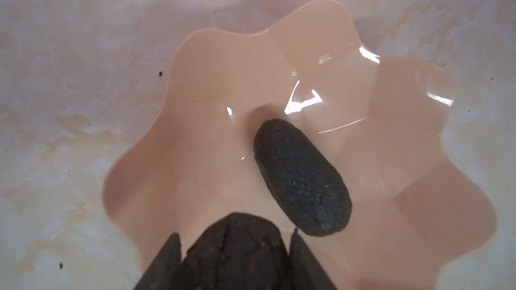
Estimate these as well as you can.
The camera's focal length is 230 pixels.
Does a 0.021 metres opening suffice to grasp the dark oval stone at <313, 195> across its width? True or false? false
